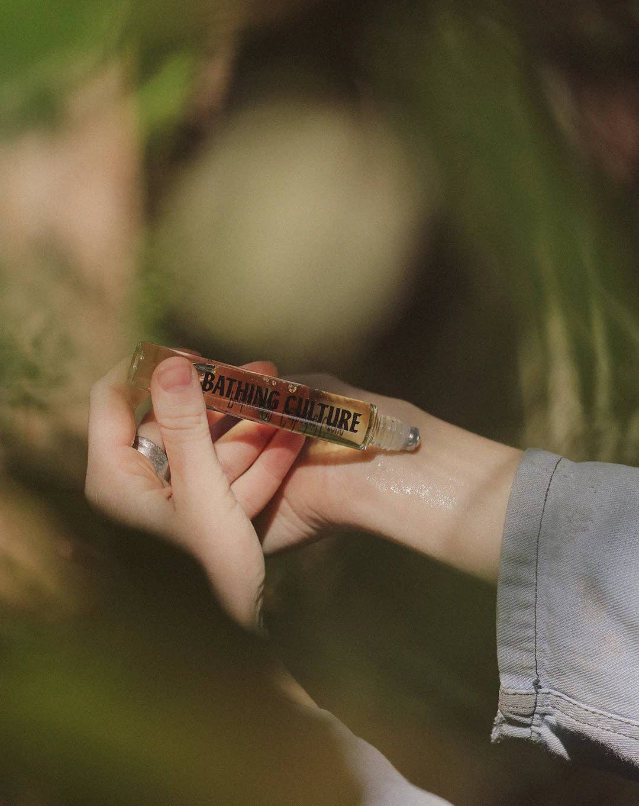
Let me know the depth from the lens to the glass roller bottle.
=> It's about 239 mm away.
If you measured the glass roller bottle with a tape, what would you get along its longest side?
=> It comes to about 83 mm.
